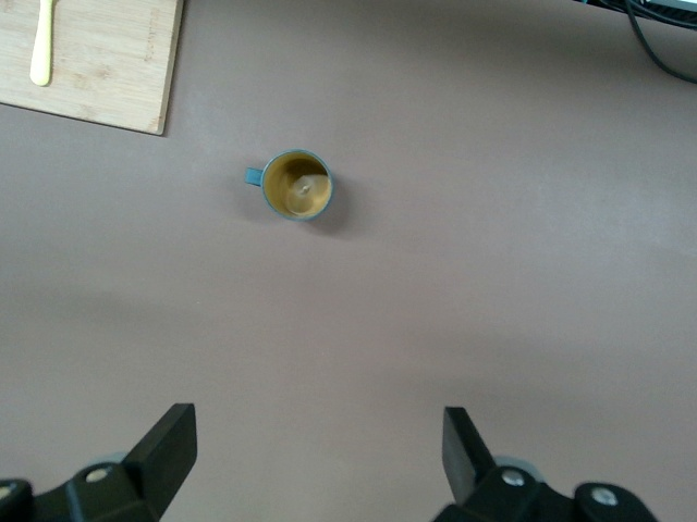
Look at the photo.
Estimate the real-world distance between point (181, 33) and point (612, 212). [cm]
~63.3 centimetres
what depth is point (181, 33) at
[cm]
~55.4 centimetres
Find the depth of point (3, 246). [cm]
~58.9 centimetres
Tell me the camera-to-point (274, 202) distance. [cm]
~51.7 centimetres
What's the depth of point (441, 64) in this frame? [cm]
~55.7 centimetres
